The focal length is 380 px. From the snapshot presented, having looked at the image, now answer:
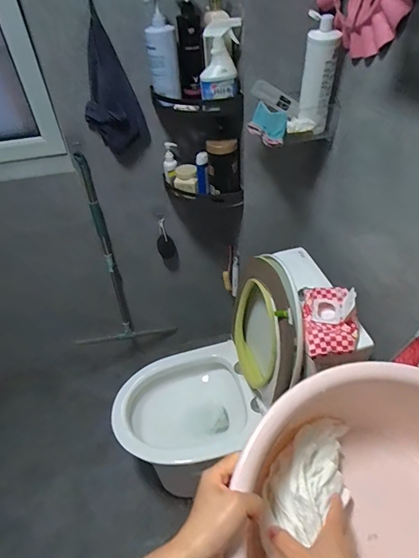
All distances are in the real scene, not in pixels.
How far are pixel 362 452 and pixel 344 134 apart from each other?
0.735 meters

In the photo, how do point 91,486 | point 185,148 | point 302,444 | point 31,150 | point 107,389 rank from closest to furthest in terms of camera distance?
point 302,444
point 31,150
point 185,148
point 91,486
point 107,389

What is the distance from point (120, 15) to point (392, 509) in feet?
4.342

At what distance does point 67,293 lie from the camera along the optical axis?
1486 mm

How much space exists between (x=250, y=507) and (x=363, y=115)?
0.827 m

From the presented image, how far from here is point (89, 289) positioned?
148.2 centimetres

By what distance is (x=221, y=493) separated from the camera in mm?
387

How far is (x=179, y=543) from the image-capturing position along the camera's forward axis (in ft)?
1.178

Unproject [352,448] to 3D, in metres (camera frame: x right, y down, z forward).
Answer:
(0.209, 0.248, 0.552)

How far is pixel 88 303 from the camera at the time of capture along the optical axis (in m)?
1.512

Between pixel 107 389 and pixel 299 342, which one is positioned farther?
pixel 107 389

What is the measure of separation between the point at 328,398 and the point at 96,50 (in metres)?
1.088

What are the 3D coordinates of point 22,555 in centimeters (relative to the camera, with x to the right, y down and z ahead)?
(-66.8, 98.7, 134.8)

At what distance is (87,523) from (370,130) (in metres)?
1.581

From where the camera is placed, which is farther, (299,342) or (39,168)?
(39,168)

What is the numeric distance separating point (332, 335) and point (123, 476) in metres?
1.087

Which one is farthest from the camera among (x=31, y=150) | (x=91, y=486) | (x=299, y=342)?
(x=91, y=486)

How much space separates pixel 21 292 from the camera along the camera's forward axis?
4.674 feet

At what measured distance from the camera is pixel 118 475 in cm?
146.5

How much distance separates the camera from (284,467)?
49.6 cm

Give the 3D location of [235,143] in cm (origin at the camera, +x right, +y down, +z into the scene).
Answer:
(7.2, -38.0, 106.2)

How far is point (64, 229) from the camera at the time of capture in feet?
4.351

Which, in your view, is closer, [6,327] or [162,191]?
[162,191]
